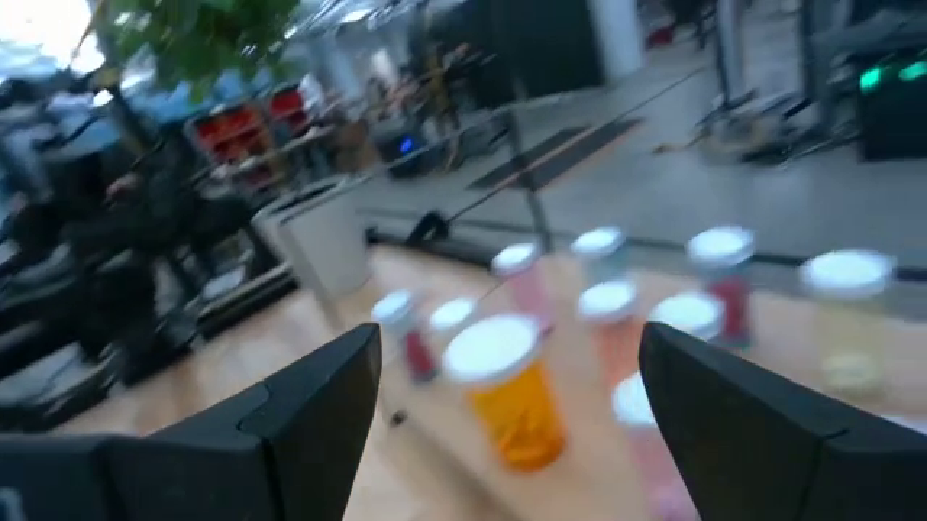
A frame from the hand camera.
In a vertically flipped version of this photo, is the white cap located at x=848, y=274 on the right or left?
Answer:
Right
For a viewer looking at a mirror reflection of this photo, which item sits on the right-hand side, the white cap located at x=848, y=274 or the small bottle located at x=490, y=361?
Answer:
The small bottle
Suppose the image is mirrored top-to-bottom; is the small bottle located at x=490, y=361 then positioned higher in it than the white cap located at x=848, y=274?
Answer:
Yes
